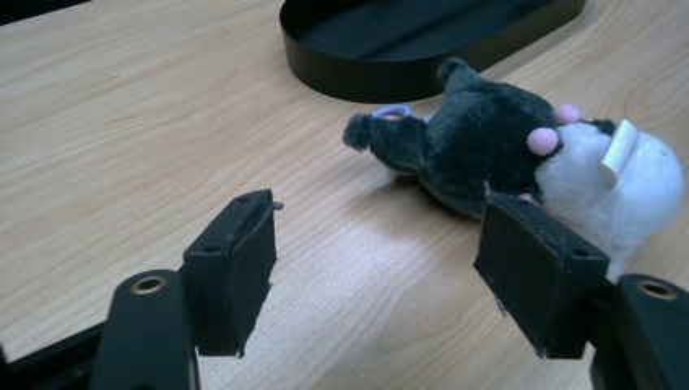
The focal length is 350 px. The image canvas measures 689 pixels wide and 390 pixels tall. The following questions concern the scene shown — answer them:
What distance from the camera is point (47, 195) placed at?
19.7 cm

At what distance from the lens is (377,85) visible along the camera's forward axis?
225 millimetres

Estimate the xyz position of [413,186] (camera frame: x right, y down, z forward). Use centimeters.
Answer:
(3.7, -0.5, 18.8)

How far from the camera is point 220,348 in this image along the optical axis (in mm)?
74

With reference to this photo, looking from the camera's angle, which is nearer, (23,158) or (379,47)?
(23,158)

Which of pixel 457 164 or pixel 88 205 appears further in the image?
pixel 88 205

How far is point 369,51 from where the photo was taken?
0.275 m

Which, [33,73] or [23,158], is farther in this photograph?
[33,73]

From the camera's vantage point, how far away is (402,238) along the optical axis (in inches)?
6.62

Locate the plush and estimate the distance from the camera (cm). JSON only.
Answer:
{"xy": [522, 155], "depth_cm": 14.0}

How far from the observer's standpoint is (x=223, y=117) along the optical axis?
23.4 centimetres

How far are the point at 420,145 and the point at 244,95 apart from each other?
0.147 metres

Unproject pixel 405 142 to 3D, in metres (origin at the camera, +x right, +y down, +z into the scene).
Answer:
(0.027, -0.024, 0.159)

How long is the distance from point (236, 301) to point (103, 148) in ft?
0.667

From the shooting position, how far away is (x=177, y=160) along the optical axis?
0.210m

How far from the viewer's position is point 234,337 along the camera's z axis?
0.241 ft

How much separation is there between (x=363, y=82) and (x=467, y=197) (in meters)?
0.113

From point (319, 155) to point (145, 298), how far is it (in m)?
0.151
